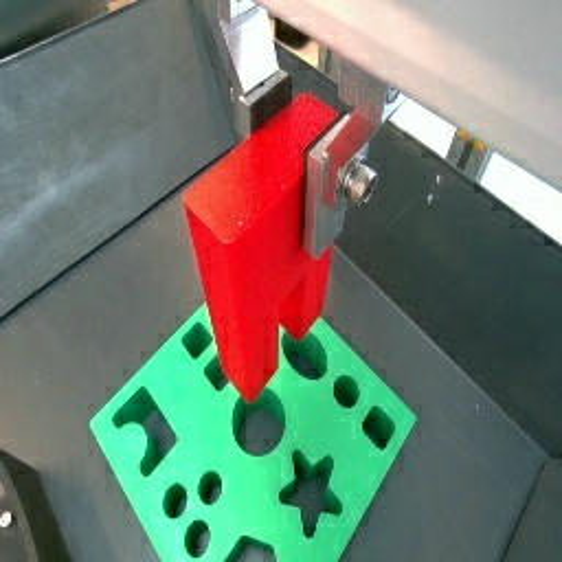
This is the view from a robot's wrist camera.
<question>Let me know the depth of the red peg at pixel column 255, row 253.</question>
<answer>12.4 cm</answer>
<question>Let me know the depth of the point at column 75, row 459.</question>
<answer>36.5 cm</answer>
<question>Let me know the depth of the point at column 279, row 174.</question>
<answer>12.0 cm</answer>
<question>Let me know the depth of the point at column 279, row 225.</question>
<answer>12.5 cm</answer>
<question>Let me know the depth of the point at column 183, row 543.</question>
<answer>28.8 cm</answer>
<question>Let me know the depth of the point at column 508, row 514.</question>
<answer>34.2 cm</answer>
